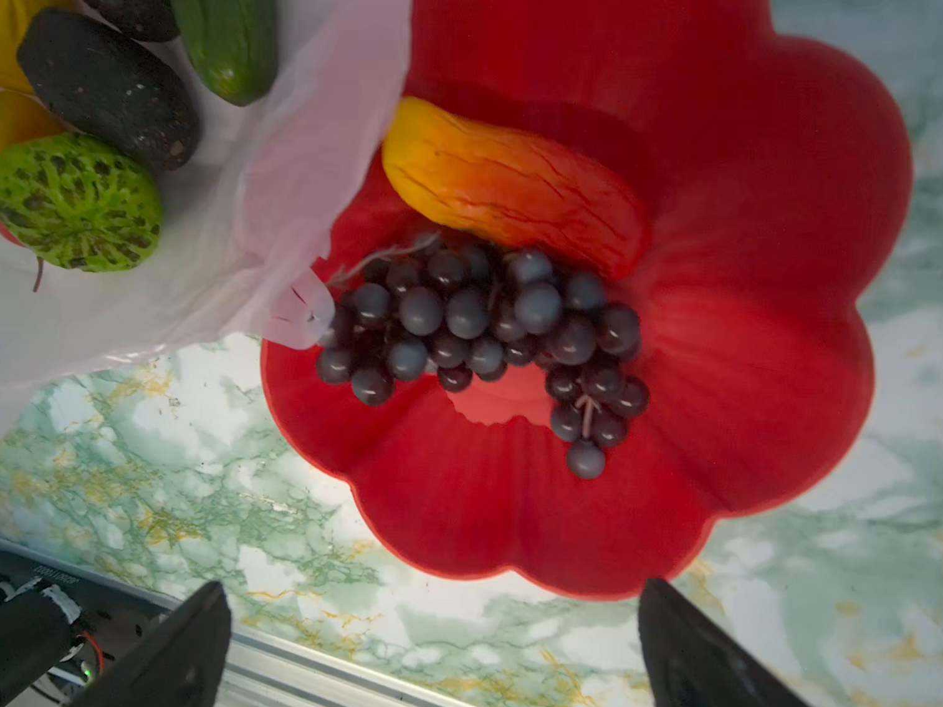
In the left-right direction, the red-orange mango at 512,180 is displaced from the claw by 3.4cm to the right.
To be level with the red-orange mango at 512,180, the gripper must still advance 11.7cm.
